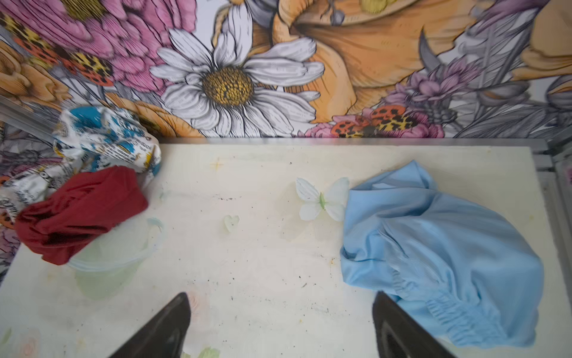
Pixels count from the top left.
The estimated distance from the wallpaper at (92,46) to pixel (90,263) is 41.6 cm.
Relative to the camera, the wallpaper at (92,46) sits at a depth of 32.2 cm.
Looking through the camera, pixel (203,225) is about 42.2 cm away.
